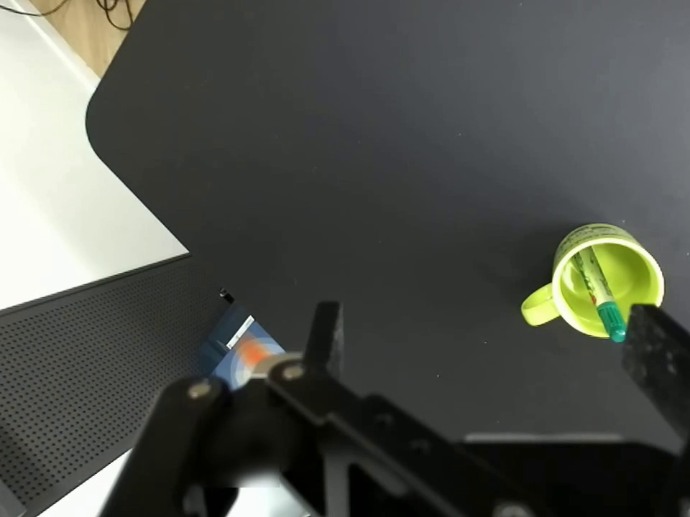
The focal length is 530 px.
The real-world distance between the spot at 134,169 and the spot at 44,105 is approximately 88.2 cm.
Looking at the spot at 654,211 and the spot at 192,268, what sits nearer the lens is the spot at 654,211.
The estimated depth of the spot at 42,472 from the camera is 79.9 cm.
